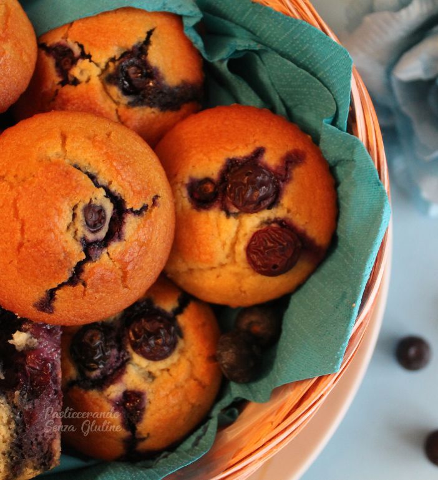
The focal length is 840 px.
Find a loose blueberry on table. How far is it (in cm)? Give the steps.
Position in the image: (413, 353)
Edges: (397, 345), (428, 361)
Size in the image = √((428 − 397)² + (361 − 345)²) = 35 px
Actual size ≈ 1.3 cm
Distance = focal length × actual size ÷ size in the image = 840 × 1.3 ÷ 35 = 31.2 cm
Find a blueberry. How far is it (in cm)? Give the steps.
Position in the image: (273, 250)
Edges: (248, 262), (298, 238)
Size in the image = √((298 − 248)² + (262 − 238)²) = 55 px
Actual size ≈ 1.6 cm
Distance = focal length × actual size ÷ size in the image = 840 × 1.6 ÷ 55 = 24.4 cm
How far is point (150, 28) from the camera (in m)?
0.266
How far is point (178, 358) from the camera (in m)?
0.267
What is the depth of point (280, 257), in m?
0.247
